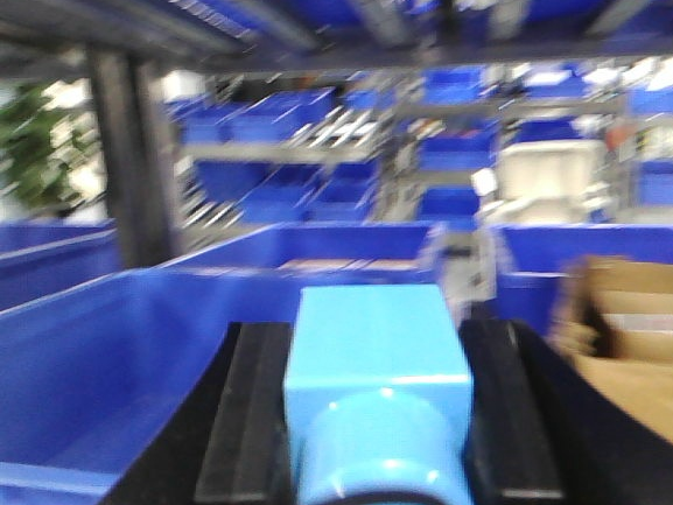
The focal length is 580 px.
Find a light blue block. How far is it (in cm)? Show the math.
Location: (376, 366)
Endpoints: (285, 395), (470, 395)
Apparent size = 470 − 285 = 185 px
True size ≈ 2.8 cm
Distance = focal length × true size ÷ apparent size = 580 × 2.8 ÷ 185 = 8.8 cm
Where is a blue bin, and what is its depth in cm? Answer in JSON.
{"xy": [130, 353], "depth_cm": 67.3}
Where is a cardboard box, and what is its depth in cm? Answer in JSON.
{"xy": [652, 342], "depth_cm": 35.1}
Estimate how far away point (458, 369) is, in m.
0.09
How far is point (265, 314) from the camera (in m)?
0.67
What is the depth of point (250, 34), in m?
0.98
